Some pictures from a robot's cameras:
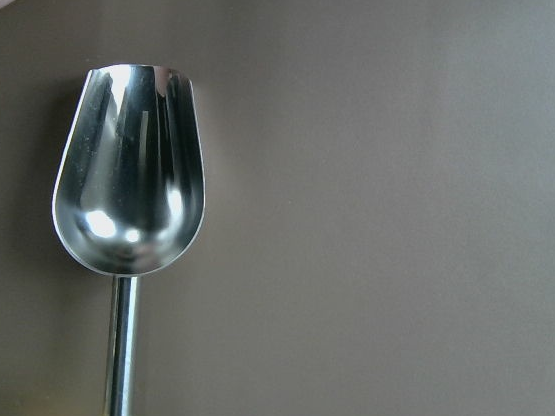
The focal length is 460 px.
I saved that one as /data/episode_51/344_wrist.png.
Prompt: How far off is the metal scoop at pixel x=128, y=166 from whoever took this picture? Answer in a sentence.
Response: That's 31.9 cm.

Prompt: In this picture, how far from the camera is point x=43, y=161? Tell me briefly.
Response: Looks like 33.3 cm.

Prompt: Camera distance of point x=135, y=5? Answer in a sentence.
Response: Its depth is about 32.6 cm.

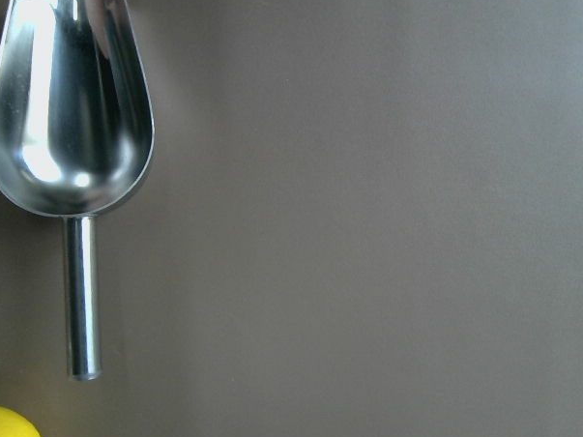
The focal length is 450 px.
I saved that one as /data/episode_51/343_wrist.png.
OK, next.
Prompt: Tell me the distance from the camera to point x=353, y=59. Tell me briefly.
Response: Around 30.7 cm.

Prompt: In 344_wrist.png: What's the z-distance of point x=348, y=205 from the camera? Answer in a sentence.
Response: It's 34.9 cm away.

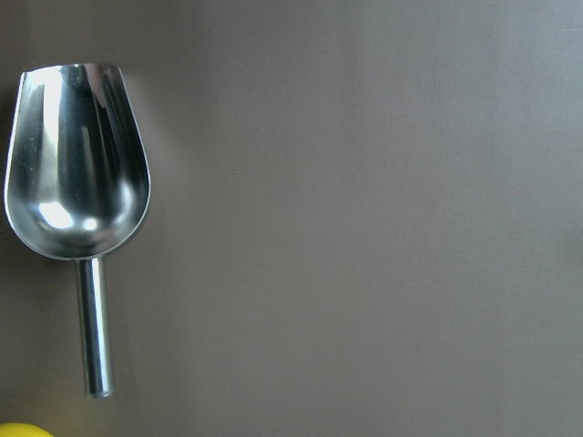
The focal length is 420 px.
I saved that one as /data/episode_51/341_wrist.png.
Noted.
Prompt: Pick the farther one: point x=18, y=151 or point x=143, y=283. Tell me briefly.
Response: Point x=143, y=283, I'd say.

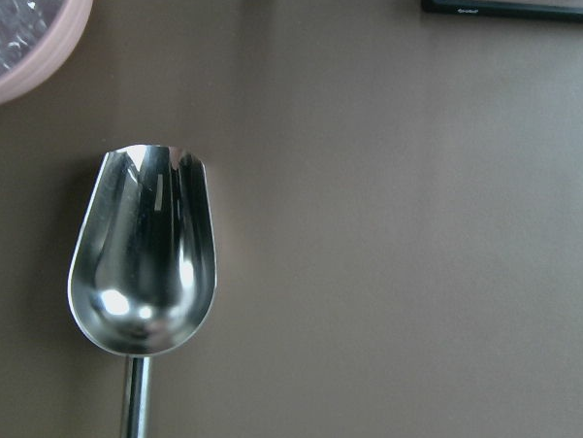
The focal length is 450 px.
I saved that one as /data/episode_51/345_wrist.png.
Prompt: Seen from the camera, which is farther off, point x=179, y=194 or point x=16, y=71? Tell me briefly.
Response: Looks like point x=179, y=194.

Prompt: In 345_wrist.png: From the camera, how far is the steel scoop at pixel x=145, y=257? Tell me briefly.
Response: Depth: 32.1 cm.

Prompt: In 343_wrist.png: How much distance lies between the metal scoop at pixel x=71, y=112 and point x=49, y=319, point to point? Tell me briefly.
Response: Roughly 14.3 cm in a straight line.

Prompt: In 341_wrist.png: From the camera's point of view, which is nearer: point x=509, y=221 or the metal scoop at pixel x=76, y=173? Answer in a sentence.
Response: The metal scoop at pixel x=76, y=173 is closest.

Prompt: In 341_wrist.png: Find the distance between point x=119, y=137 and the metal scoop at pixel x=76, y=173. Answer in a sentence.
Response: The distance is about 4.1 cm.

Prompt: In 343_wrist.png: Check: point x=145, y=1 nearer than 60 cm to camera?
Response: yes

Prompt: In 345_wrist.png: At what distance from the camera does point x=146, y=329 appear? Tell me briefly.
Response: Looks like 30.7 cm.

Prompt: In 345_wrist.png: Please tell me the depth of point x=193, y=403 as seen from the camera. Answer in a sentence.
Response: The depth is 34.8 cm.

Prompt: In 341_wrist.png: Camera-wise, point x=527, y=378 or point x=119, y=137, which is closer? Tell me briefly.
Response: Point x=119, y=137, it seems.

